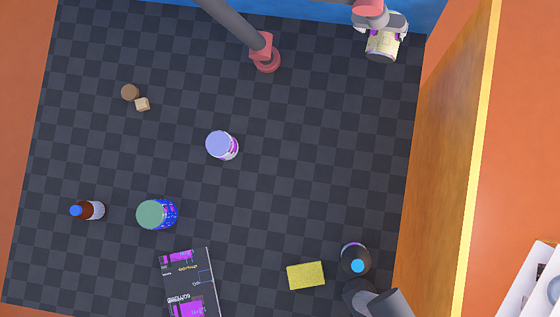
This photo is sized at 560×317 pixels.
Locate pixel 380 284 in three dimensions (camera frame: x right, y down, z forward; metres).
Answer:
(0.283, 0.357, 1.522)

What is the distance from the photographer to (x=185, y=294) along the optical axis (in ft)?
5.11

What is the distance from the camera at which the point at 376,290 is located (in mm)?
1490

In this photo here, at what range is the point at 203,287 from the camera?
155.3cm

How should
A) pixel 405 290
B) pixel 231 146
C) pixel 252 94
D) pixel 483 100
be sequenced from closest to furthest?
pixel 483 100
pixel 231 146
pixel 252 94
pixel 405 290

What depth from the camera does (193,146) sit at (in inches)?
63.65

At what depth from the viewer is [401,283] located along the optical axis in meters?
2.01

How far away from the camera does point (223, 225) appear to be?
62.41 inches

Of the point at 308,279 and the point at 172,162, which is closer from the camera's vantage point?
the point at 308,279

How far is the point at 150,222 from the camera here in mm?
1477

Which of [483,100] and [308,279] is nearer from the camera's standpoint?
[483,100]

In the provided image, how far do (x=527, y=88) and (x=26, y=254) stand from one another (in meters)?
2.07

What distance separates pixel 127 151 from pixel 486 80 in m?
1.03

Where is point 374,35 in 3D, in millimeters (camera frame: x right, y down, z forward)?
(220, -286, 1257)

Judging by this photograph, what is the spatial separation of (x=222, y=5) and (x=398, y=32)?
391 millimetres

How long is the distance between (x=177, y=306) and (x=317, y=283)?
1.354 ft

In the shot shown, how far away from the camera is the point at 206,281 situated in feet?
5.10
